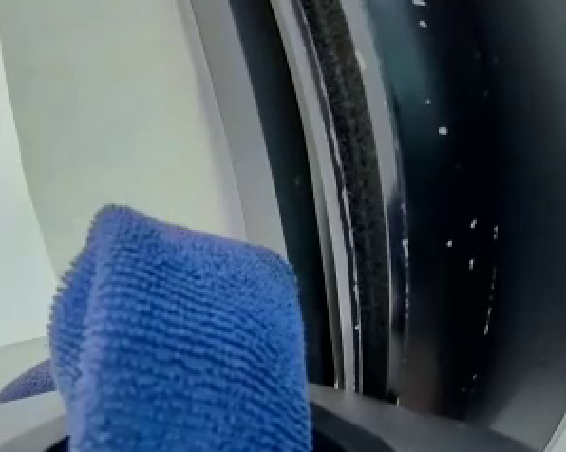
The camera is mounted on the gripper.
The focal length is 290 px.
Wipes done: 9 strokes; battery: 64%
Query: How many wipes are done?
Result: 9 strokes
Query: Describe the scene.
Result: A blue textured cloth fills the lower part of the view, close to a curved surface. Pale and grey panels are on the left, with dark and silvery curved bands beside them. The glossy dark area on the right is dotted with small white specks.
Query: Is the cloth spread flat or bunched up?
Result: Bunched up
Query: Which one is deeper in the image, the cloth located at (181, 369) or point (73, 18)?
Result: Point (73, 18)
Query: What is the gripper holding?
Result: A blue ribbed cloth
